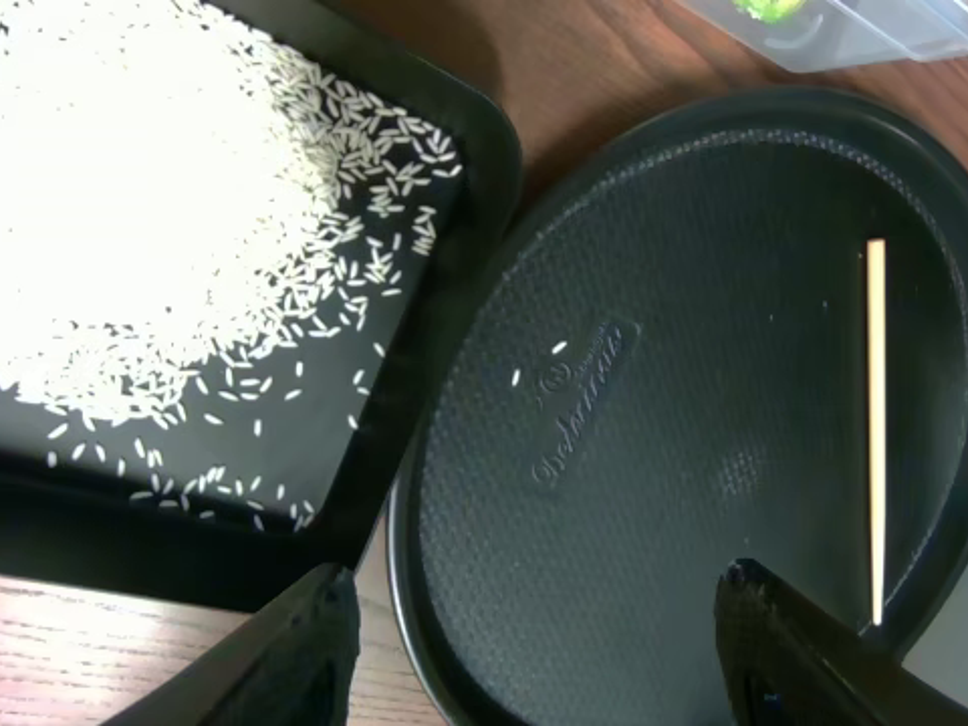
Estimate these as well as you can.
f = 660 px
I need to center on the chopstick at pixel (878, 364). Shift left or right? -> right
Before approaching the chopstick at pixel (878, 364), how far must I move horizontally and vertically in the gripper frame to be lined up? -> right 18.2 cm and down 8.1 cm
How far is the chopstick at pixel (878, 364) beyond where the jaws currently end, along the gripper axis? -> 24.4 cm
